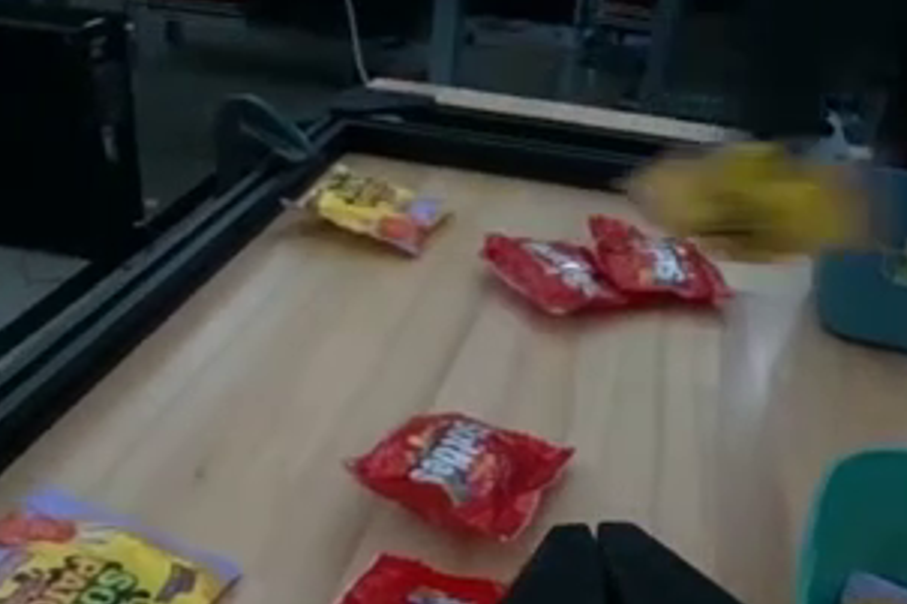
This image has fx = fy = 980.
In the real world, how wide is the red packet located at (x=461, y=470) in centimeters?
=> Approximately 5.8 centimeters.
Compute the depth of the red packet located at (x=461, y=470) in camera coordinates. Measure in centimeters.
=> Approximately 32.8 centimeters.
